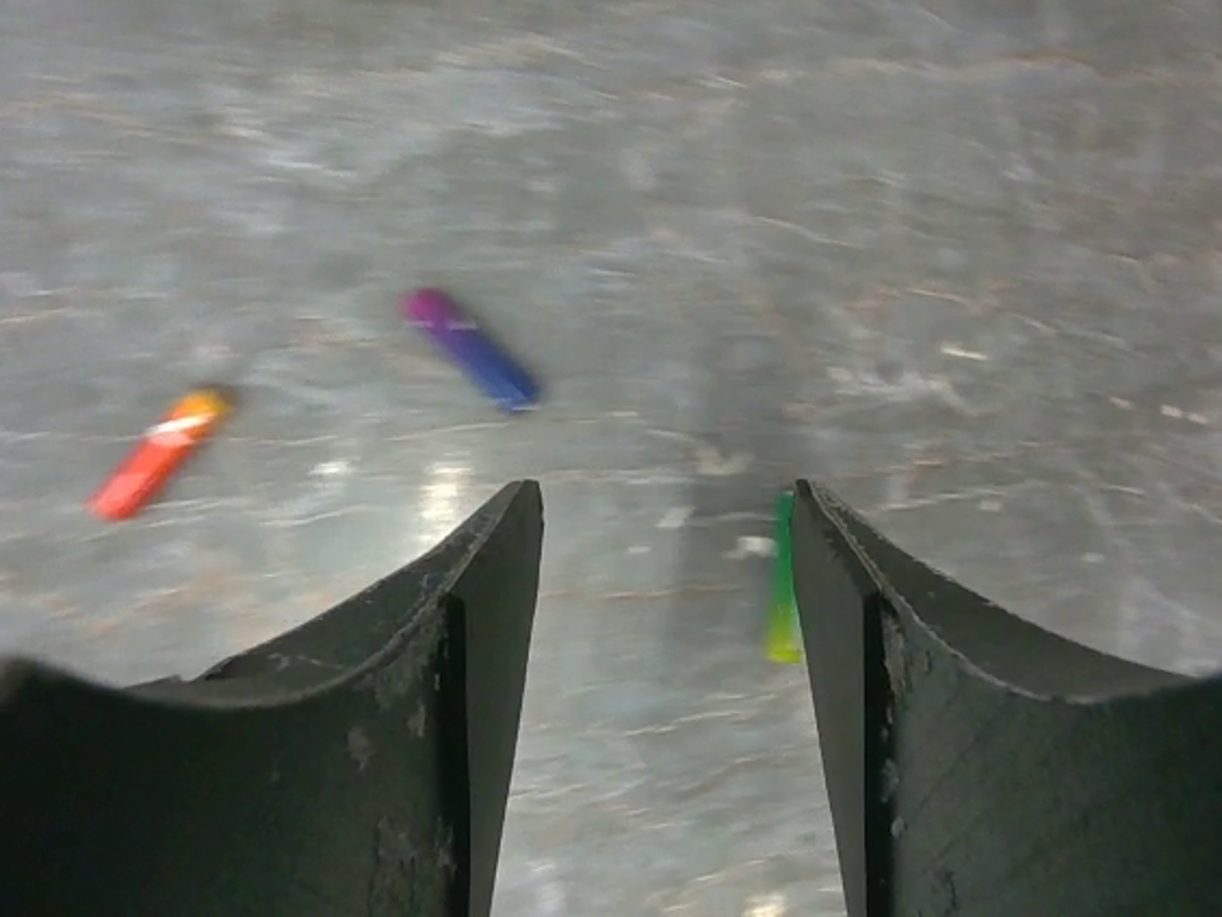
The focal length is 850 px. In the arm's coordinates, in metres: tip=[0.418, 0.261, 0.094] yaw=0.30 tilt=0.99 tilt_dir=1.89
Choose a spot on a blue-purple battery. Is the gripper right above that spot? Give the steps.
Blue-purple battery: at (430, 308)
Going straight down, the gripper lands at: (673, 498)
Gap right in the image ~ -0.065 m
Gap up in the image ~ 0.050 m
Image right, in the arm's axes = (cos(yaw), sin(yaw)) = (cos(0.30), sin(0.30)) = (0.955, 0.296)
Image up, in the arm's axes = (-sin(yaw), cos(yaw)) = (-0.296, 0.955)
Move = gap right * image right + gap up * image up = -0.065 * (0.955, 0.296) + 0.050 * (-0.296, 0.955) = (-0.077, 0.029) m
Goal = tip + move = (0.418, 0.261) + (-0.077, 0.029) = (0.341, 0.290) m
Length of the move = sqrt((-0.077)**2 + 0.029**2) = 0.082 m
Lined up (within 0.02 m)? 0.082 >= 0.02, so no
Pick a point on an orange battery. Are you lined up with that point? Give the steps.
Orange battery: at (193, 417)
Going straight down, the gripper lands at: (673, 498)
Gap right in the image ~ -0.128 m
Gap up in the image ~ 0.023 m
Image right, in the arm's axes = (cos(yaw), sin(yaw)) = (cos(0.30), sin(0.30)) = (0.955, 0.296)
Image up, in the arm's axes = (-sin(yaw), cos(yaw)) = (-0.296, 0.955)
Move = gap right * image right + gap up * image up = -0.128 * (0.955, 0.296) + 0.023 * (-0.296, 0.955) = (-0.129, -0.016) m
Goal = tip + move = (0.418, 0.261) + (-0.129, -0.016) = (0.289, 0.245) m
Length of the move = sqrt((-0.129)**2 + (-0.016)**2) = 0.130 m
Lined up (within 0.02 m)? 0.130 >= 0.02, so no
